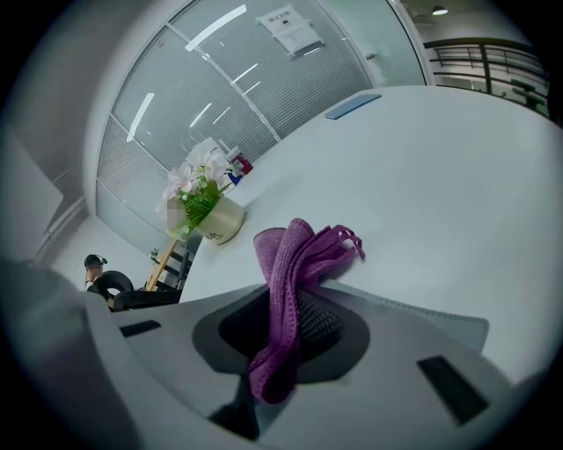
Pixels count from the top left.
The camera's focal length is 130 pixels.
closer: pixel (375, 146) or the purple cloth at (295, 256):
the purple cloth at (295, 256)
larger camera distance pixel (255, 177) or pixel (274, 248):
pixel (255, 177)
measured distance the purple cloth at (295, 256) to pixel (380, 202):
0.120 m
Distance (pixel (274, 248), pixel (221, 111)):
1.453 m
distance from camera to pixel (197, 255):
0.413 m
